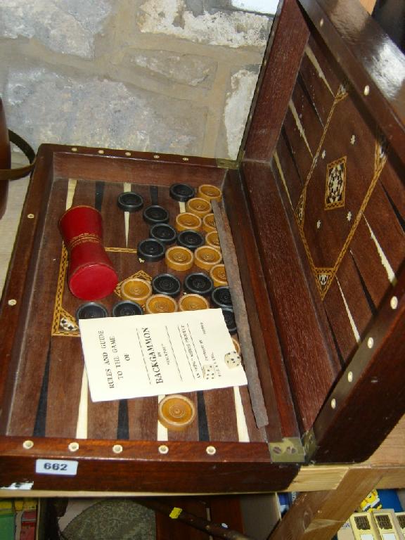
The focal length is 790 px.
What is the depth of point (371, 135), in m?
0.641
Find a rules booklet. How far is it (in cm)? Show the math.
Location: (159, 355)
Edge pixels: (84, 356), (236, 354)
Span in pixels = √((236 - 84)² + (356 - 354)²) = 152 px
Real span ≈ 13.0 cm
Depth = focal length · real span / span in pixels = 790 · 13.0 / 152 = 67.6 cm
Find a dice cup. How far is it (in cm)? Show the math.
Location: (86, 254)
Edge pixels: (76, 206), (96, 299)
Span in pixels = √((96 - 76)² + (299 - 206)²) = 95 px
Real span ≈ 8.6 cm
Depth = focal length · real span / span in pixels = 790 · 8.6 / 95 = 71.5 cm
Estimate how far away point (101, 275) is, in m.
0.707
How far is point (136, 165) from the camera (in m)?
0.849
